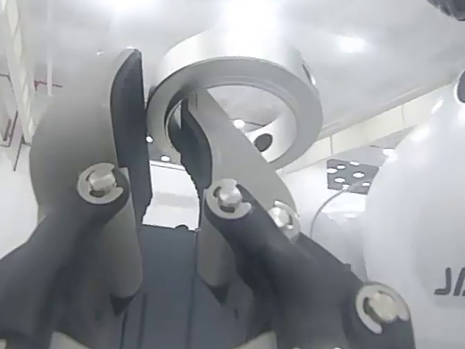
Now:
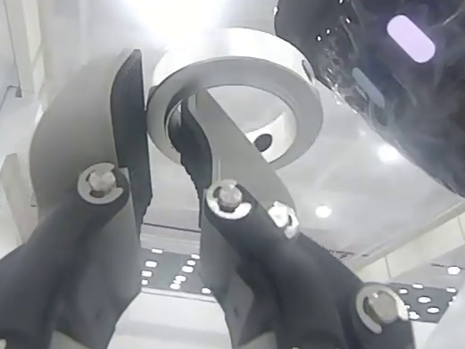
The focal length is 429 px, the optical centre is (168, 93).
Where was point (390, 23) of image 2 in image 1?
out of view
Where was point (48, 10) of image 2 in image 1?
out of view
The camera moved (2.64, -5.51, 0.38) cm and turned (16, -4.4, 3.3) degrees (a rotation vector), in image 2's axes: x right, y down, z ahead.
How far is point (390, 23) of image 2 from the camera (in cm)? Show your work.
Same point in image 1: out of view, so can't triangulate
Depth by eye ~ 28.7 cm
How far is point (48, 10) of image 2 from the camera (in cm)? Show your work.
Same point in image 1: out of view, so can't triangulate
Depth by eye ~ 514.3 cm
